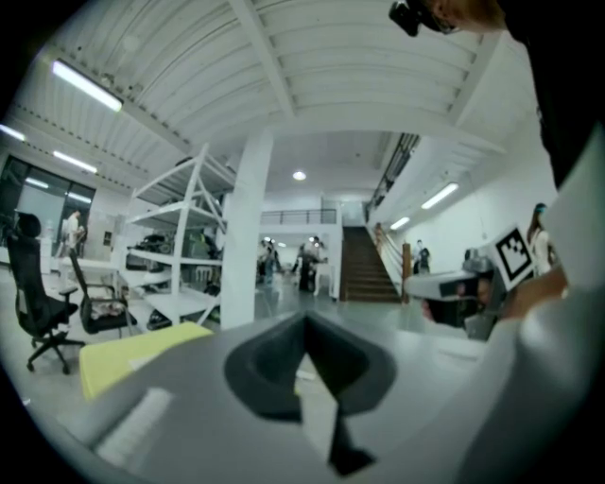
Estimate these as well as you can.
Is it the case that the spot at pixel (365, 300) is closer to the camera than the spot at pixel (272, 140)?

nope

For this image, determine the depth of the spot at pixel (300, 196). [m] Number only.

7.64

is the spot at pixel (292, 303) closer than 4.3 m to the camera

yep

Q: distance between the spot at pixel (365, 300) and the spot at pixel (292, 303)? [m] Number only.

1.52

Which sits further from the lens, the spot at pixel (210, 322) or the spot at pixel (375, 252)?

spot at pixel (375, 252)

What depth does the camera see the spot at pixel (197, 271) at? [m] Number only.

3.62

